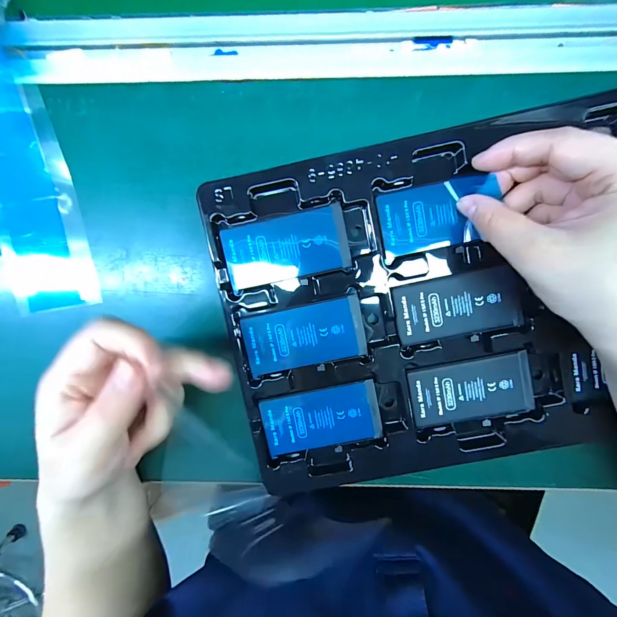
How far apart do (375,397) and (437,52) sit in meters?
0.243

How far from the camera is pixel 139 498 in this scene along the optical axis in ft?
0.783

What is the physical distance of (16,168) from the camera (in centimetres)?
22.2

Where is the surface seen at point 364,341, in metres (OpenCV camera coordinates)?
(0.040, 0.024, 0.224)

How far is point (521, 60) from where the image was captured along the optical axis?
0.700 feet

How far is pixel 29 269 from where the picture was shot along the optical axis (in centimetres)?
23.2

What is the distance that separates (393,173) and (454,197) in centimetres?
4.4

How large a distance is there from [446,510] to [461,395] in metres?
0.084

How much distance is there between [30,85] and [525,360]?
386 millimetres

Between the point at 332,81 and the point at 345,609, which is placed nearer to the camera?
the point at 345,609

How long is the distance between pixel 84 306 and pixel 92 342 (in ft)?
0.336

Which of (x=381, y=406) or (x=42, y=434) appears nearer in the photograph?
(x=42, y=434)

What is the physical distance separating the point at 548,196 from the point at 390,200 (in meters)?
0.093

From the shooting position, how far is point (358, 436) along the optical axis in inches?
9.04

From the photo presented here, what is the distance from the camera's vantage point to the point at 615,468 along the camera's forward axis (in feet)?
0.720

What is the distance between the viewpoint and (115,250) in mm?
231

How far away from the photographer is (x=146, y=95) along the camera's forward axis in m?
0.220

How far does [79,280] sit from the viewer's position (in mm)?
233

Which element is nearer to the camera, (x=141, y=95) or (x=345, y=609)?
(x=345, y=609)

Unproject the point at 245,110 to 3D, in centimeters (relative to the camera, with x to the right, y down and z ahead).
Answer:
(-4.4, -13.8, 21.8)

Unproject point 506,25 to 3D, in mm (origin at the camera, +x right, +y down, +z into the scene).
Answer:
(135, -194, 213)
